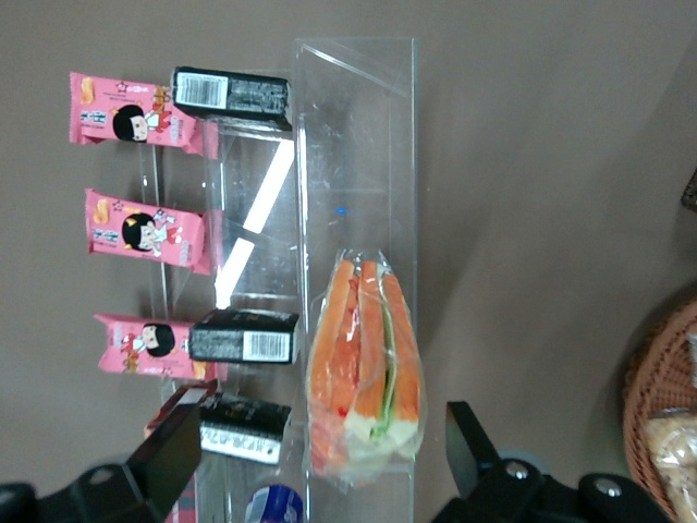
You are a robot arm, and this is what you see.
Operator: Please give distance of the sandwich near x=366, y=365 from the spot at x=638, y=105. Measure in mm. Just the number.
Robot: 398
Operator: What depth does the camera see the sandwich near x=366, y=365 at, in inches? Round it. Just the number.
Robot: 7
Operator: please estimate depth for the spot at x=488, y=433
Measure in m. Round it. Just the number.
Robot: 0.45
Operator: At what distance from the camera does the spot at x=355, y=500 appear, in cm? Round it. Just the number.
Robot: 31
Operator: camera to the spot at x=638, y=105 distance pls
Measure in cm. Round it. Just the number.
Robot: 40
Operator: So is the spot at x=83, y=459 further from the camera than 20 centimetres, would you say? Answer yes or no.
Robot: Yes.
